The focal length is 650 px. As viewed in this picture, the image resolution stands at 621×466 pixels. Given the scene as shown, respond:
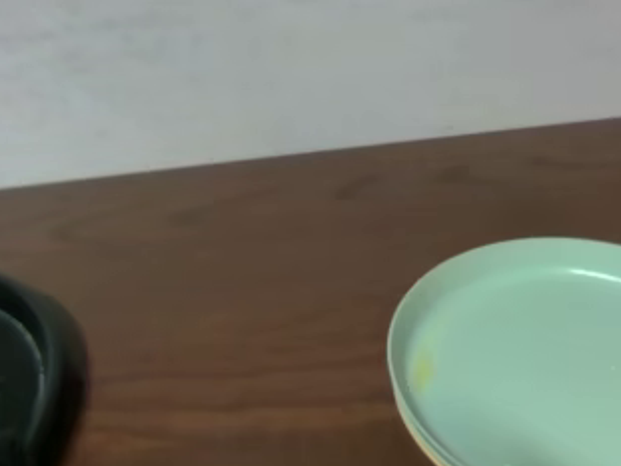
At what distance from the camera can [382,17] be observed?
557 mm

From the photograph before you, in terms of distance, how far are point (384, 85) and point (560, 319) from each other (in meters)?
0.31

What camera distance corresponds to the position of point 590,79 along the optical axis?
584 mm

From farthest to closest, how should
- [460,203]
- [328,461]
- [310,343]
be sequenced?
[460,203]
[310,343]
[328,461]

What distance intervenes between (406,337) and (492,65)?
0.34 m

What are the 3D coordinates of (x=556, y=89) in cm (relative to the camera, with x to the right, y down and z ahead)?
(22.7, -13.2, 58.8)

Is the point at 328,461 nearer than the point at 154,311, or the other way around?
the point at 328,461

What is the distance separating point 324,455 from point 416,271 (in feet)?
0.52

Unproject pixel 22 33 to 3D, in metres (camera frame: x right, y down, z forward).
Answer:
(-0.245, -0.171, 0.564)

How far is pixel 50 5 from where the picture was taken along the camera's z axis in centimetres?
55.2

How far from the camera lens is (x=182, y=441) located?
0.33 meters

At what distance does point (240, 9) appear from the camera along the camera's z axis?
55.3 cm

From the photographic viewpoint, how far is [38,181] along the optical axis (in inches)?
25.06

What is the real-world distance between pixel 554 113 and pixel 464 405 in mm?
383

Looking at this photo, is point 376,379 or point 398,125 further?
point 398,125

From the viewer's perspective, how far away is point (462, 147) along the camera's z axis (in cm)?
58.9

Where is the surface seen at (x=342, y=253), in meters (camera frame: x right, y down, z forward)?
(0.024, 0.014, 0.462)

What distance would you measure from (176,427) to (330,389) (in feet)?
0.27

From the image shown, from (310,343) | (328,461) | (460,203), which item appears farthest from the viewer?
(460,203)

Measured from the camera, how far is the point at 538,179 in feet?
1.71

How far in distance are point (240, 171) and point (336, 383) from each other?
0.30 meters

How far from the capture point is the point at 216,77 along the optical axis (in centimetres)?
58.2
